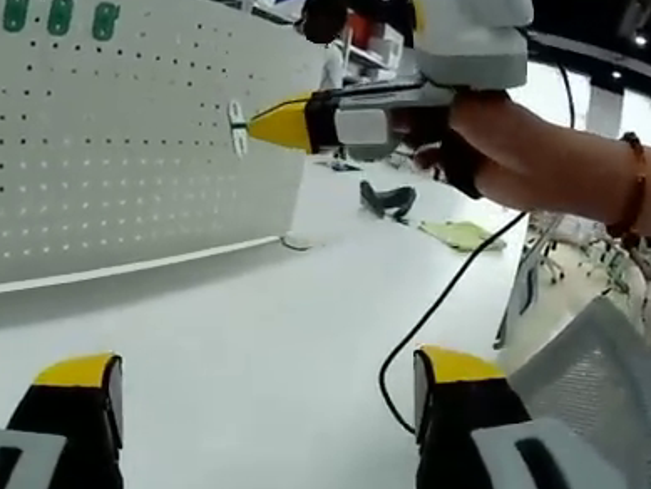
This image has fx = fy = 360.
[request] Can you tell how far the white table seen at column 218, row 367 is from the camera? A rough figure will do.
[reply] Somewhere near 32 centimetres.
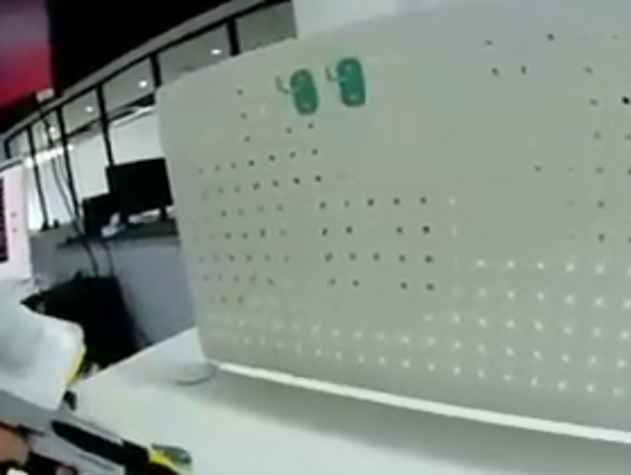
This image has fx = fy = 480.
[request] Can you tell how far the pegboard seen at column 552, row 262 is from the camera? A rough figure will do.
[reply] Somewhere near 36 centimetres.
